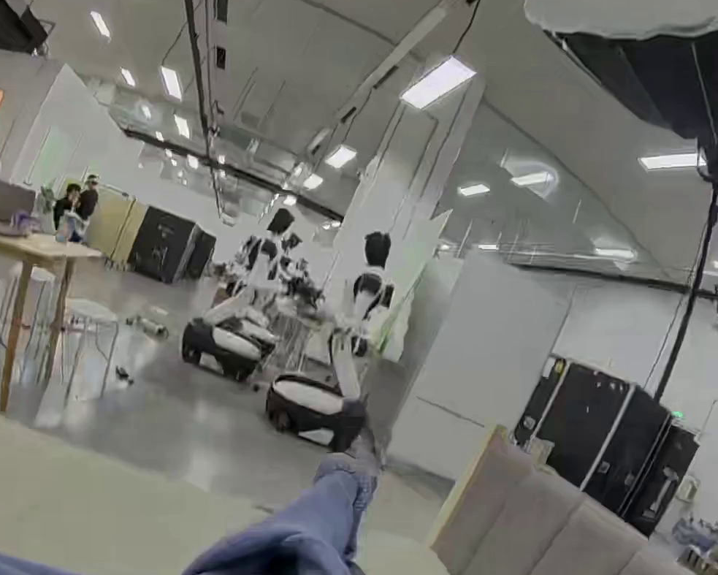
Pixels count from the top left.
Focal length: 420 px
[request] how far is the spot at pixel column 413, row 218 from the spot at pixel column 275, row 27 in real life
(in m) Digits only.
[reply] 4.09
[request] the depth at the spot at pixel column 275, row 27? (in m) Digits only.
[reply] 6.29
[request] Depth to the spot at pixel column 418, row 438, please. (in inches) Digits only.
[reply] 117
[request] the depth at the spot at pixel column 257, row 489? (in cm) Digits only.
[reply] 179
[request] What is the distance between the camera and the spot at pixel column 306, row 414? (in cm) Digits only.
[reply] 265
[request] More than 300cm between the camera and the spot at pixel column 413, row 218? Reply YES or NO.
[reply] YES.
